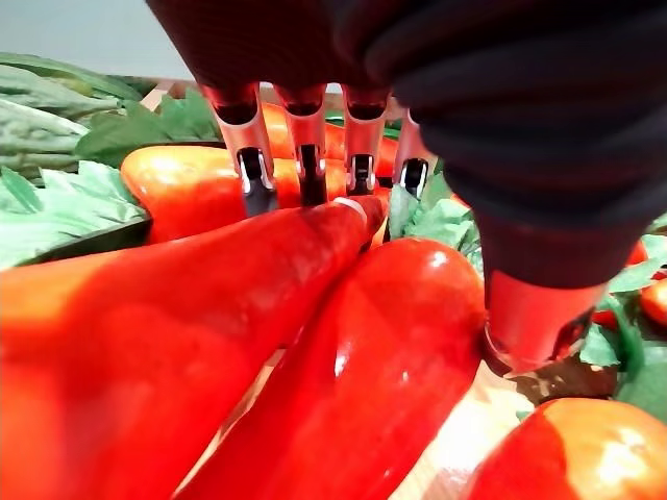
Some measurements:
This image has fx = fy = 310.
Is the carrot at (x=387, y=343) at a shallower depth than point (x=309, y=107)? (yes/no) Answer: yes
